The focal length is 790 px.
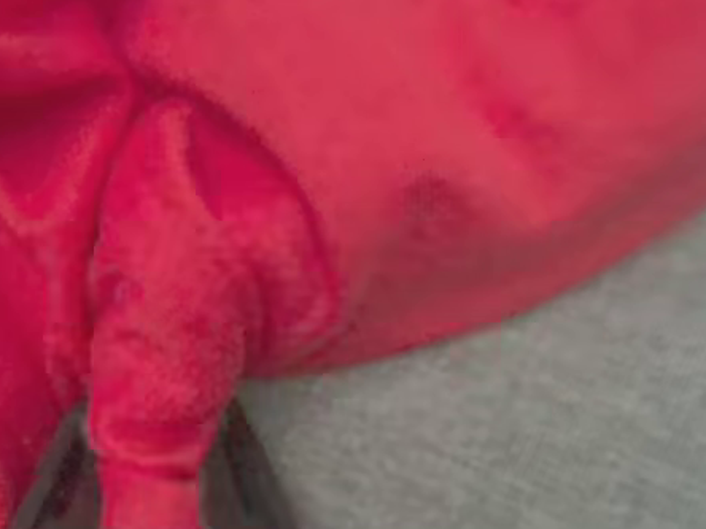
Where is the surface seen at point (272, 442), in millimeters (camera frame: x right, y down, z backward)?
(-9, 20, -86)

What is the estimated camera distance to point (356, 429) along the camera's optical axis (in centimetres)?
8.4

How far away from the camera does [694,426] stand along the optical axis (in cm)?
7.6

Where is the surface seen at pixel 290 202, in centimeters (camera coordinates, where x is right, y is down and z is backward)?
(-0.7, -0.7, -8.7)

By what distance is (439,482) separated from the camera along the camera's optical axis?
0.255 ft

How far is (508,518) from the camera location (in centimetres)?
7.5

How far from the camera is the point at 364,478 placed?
7.9 centimetres

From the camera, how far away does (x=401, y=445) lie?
3.17 inches

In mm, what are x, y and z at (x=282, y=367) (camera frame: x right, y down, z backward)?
(-8, 12, -91)

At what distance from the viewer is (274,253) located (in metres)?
0.086

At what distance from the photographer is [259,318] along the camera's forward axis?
8.7cm

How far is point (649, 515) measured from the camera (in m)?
0.073
